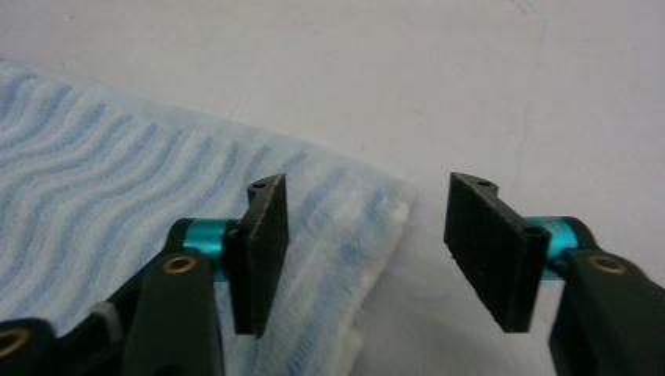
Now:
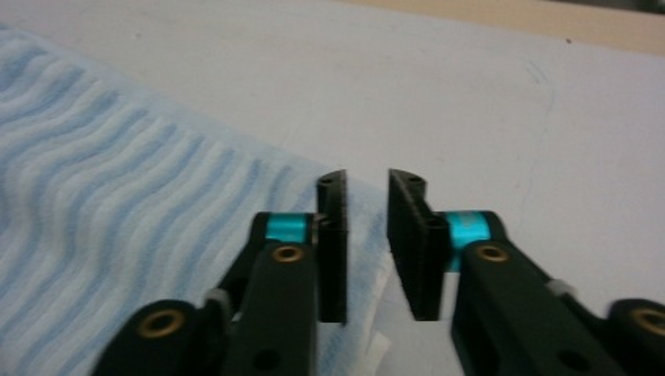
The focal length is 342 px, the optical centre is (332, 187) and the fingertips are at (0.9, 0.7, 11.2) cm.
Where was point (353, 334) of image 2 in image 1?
[321, 332]
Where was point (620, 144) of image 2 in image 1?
[628, 71]
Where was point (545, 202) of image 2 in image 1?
[544, 147]
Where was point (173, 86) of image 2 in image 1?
[113, 68]
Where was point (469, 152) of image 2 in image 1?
[451, 100]
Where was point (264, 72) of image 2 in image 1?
[212, 40]
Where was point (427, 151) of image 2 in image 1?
[402, 104]
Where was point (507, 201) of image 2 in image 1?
[499, 150]
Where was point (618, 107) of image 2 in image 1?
[622, 29]
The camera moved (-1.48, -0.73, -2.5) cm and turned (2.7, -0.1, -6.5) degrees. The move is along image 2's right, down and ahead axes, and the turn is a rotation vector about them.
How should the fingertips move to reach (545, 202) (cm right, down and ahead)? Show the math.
In image 1: (544, 147)
Lens distortion: small
Without the rotation = (544, 147) rotated by (-2.7, 0.1, 6.5) degrees = (546, 187)
Disparity in y = 187 - 202 = -15 px
Pixels from centre = 187 - 187 = 0 px
Depth = (focal length × move down - pixels from centre × move ahead) / disparity = (342 × (-0.73) - 0 × (-2.5)) / (-15) = (-249.66 - 0) / (-15) = -249.66 / (-15) = 16.6 cm
Right of the camera = (x - centre x) × depth / focal length = (545 - 332) × 16.6 / 342 = 10.3 cm
Down from the camera = (y - centre y) × depth / focal length = (202 - 187) × 16.6 / 342 = 0.7 cm
Offset = (right, down, depth) - fingertips = (10.3, 0.7, 16.6) - (0.9, 0.7, 11.2) = (9.4, 0.0, 5.4) cm
Between the fingers? no
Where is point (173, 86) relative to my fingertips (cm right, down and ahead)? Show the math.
In image 1: (113, 68)
Lens distortion: small
Without the rotation = (113, 68) rotated by (-2.7, 0.1, 6.5) degrees = (131, 62)
Disparity in x = 131 - 173 = -42 px
Pixels from centre = 131 - 332 = -201 px
Depth = (focal length × move right - pixels from centre × move ahead) / disparity = (342 × (-1.48) - (-201) × (-2.5)) / (-42) = (-506.16 - 502.5) / (-42) = -1008.66 / (-42) = 24.0 cm
Right of the camera = (x - centre x) × depth / focal length = (173 - 332) × 24.0 / 342 = -11.2 cm
Down from the camera = (y - centre y) × depth / focal length = (86 - 187) × 24.0 / 342 = -7.1 cm
Offset = (right, down, depth) - fingertips = (-11.2, -7.1, 24.0) - (0.9, 0.7, 11.2) = (-12.1, -7.8, 12.8) cm
Between the fingers? no
